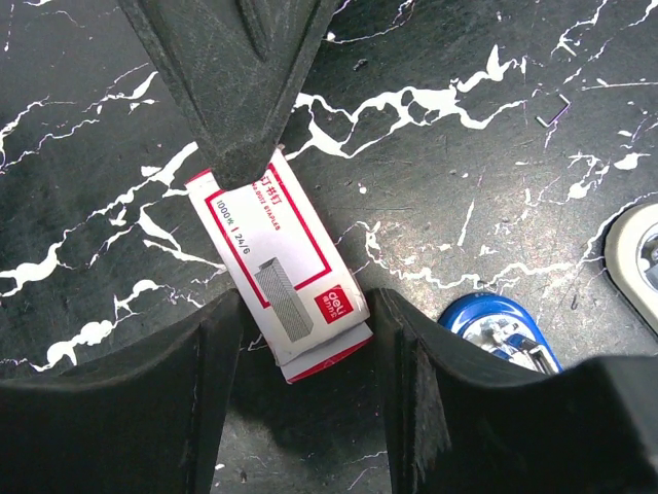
(1) Find the distance between the spot at (x=621, y=342) and the camera.
Solution: 15.1 centimetres or so.
(2) i need the depth for the spot at (x=559, y=341)
Solution: Close to 15.2 centimetres.
(3) What's the spatial distance between the spot at (x=8, y=218) and the spot at (x=238, y=59)?
Solution: I get 12.8 centimetres.
(4) Of the spot at (x=167, y=60) and the spot at (x=399, y=214), is the latter farther from the camera? Reply YES or NO.
Solution: YES.
